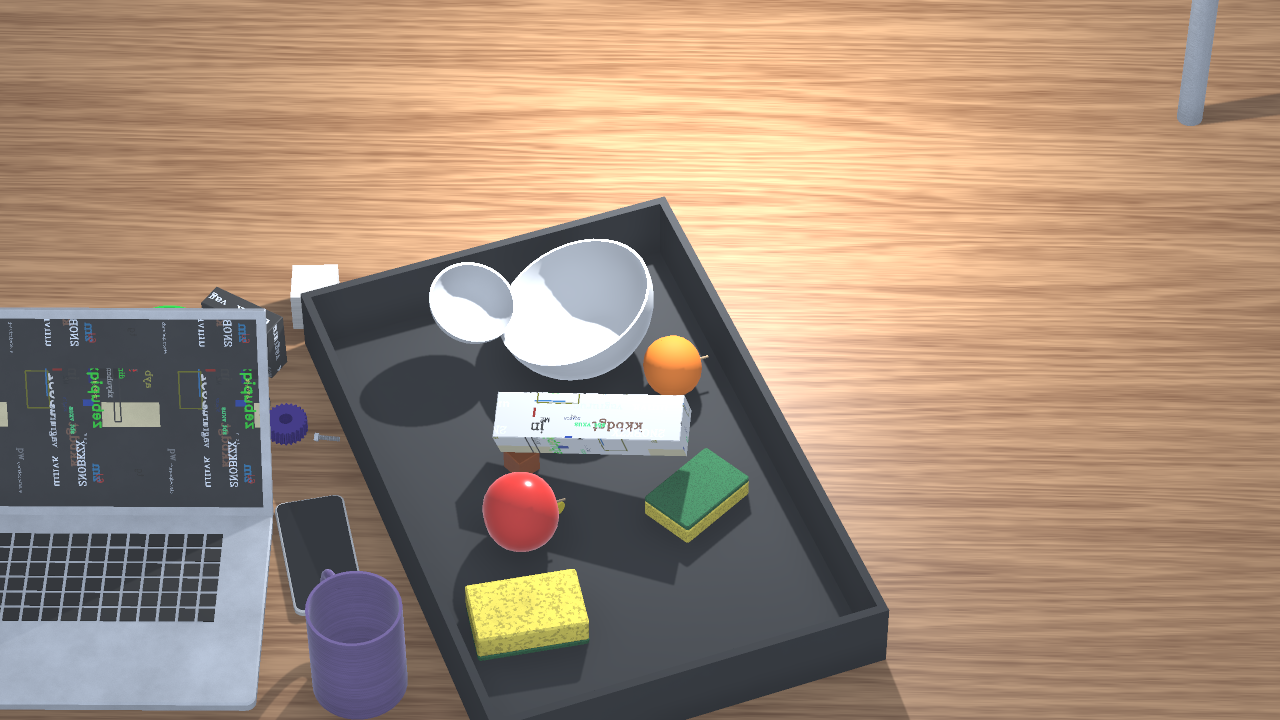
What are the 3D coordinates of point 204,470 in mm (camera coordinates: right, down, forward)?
(-431, 109, 3914)

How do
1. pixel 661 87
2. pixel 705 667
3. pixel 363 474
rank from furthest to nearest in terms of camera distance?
pixel 661 87 > pixel 363 474 > pixel 705 667

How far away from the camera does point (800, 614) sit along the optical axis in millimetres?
3856

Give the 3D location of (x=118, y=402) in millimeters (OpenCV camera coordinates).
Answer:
(-513, 42, 3887)

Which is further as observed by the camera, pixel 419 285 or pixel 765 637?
pixel 419 285

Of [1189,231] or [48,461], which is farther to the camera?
[1189,231]

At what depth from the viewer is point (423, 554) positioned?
381.6 centimetres

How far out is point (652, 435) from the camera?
12.797 feet

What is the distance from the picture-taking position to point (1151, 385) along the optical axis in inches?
160.09

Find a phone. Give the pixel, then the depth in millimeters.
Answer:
[314, 543], 3913 millimeters

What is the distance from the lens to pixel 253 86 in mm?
4377

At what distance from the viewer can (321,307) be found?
4068 mm

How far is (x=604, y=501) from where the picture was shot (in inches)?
155.77

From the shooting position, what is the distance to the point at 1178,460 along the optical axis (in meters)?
3.996

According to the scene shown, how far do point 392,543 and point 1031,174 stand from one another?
0.849m

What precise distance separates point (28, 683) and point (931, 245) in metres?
1.078

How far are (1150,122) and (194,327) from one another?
44.34 inches

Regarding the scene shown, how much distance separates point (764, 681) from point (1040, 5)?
104.3 cm
